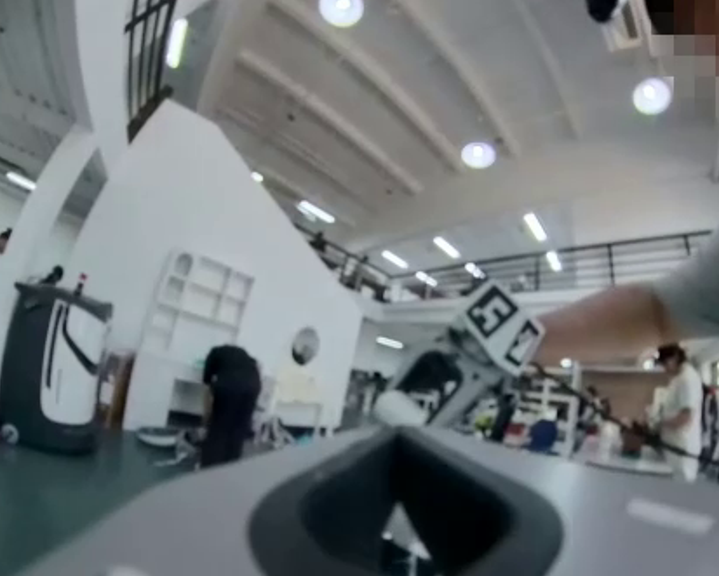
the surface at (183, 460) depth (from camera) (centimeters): 171
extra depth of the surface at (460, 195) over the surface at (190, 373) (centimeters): 365
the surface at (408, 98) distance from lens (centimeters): 466
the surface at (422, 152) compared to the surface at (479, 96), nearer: surface at (479, 96)
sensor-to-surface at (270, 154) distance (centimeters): 683
